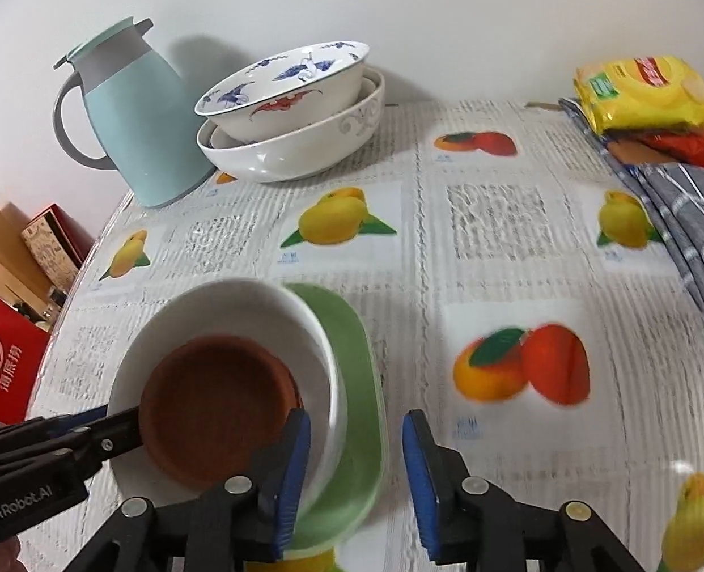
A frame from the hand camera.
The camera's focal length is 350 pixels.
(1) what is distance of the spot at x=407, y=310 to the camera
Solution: 21.6 centimetres
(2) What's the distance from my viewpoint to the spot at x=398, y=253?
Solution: 24.6 centimetres
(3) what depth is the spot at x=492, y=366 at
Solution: 18.2 centimetres
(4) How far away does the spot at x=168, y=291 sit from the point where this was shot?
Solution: 28.0 centimetres
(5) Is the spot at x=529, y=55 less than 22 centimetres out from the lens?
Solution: no
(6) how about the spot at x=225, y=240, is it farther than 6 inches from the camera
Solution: yes
